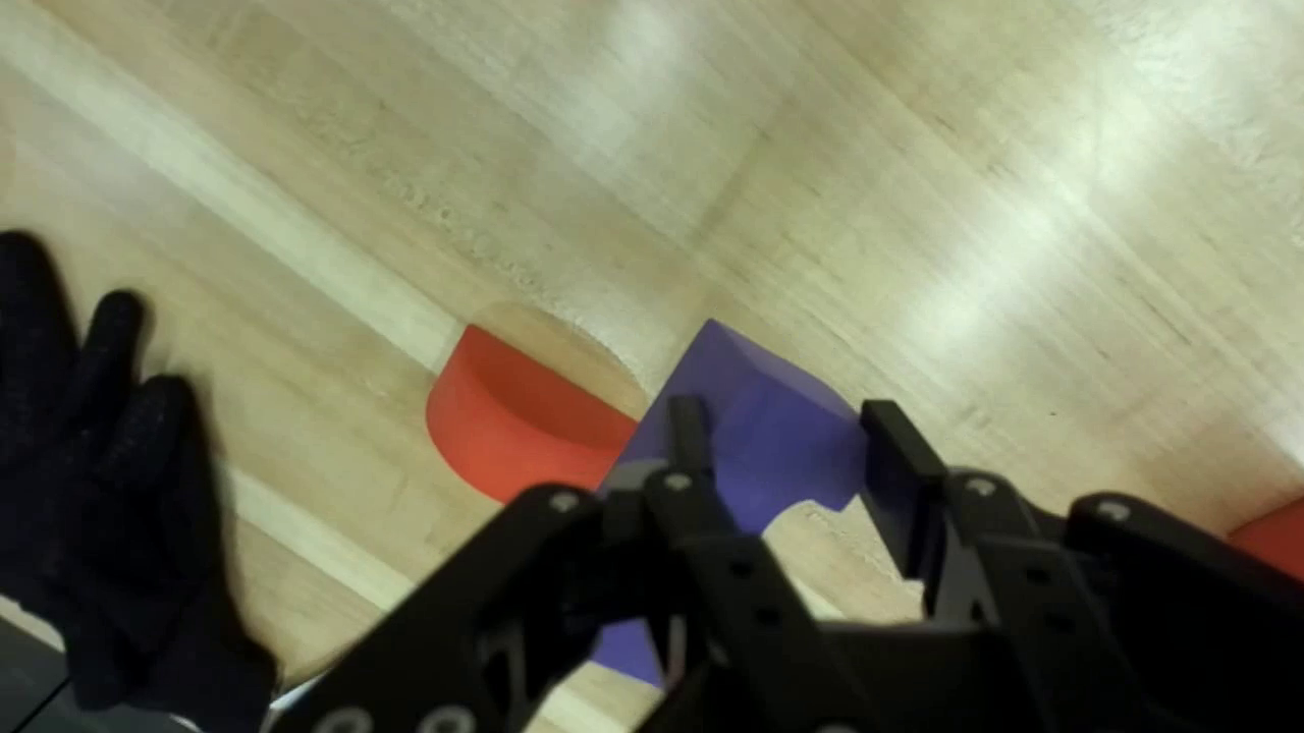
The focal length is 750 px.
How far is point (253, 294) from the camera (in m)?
0.296
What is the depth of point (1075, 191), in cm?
23.4
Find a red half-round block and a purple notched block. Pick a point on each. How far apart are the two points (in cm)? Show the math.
Red half-round block: at (508, 423), depth ≈ 25.6 cm
Purple notched block: at (748, 457), depth ≈ 16.0 cm
Offset in the image plane ≈ 7.0 cm
Depth offset = 25.6 - 16.0 = 9.6 cm
Distance = sqrt(offset in the image plane^2 + depth offset^2) = sqrt(7.0^2 + 9.6^2) = 11.9 cm
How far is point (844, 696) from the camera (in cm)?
7.2
